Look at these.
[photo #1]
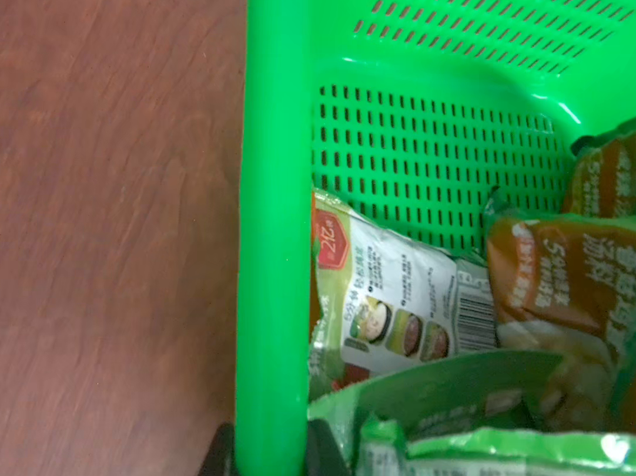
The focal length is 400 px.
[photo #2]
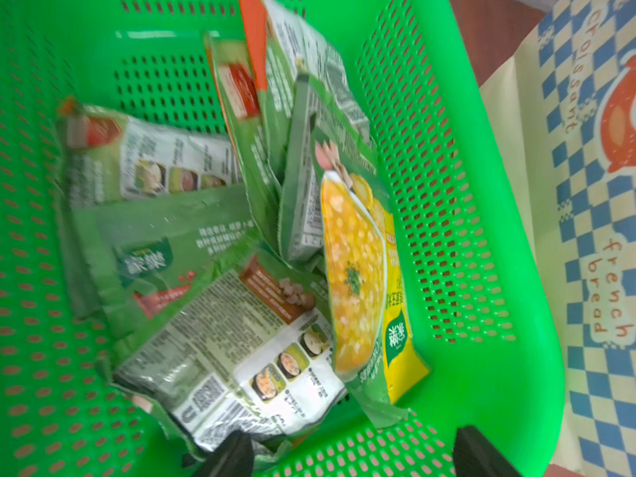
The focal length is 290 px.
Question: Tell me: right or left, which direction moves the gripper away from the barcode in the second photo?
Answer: right

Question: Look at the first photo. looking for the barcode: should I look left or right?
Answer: right

